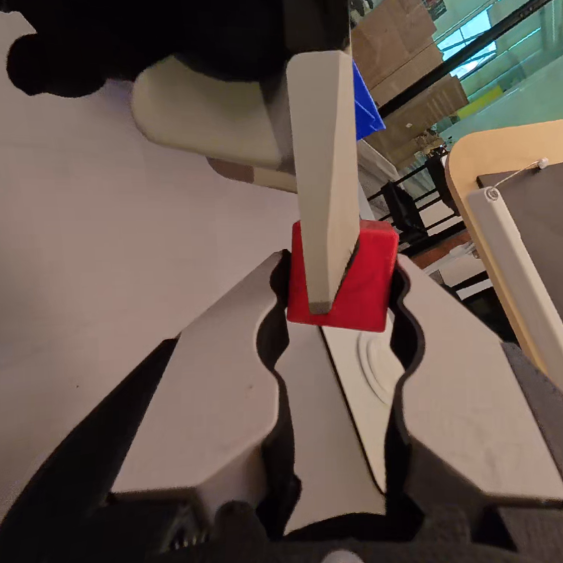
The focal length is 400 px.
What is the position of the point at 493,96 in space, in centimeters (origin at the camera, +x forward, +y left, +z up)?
(466.1, -260.0, 223.9)

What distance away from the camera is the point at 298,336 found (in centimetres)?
33.6

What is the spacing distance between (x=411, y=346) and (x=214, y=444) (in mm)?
51

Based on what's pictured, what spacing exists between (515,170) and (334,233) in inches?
12.87

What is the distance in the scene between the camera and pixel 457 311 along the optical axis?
0.098m

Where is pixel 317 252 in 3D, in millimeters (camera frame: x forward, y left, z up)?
(107, -11, 7)

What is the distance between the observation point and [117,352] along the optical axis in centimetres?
21.3

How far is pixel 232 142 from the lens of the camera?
11.1cm

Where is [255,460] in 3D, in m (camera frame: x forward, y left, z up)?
(0.068, 0.004, -0.030)

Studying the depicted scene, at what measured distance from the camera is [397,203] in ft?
6.679

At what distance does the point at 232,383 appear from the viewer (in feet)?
0.273

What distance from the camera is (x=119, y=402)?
0.082 metres

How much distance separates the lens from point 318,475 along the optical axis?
0.915 feet

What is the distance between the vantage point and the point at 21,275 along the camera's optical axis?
0.649 feet
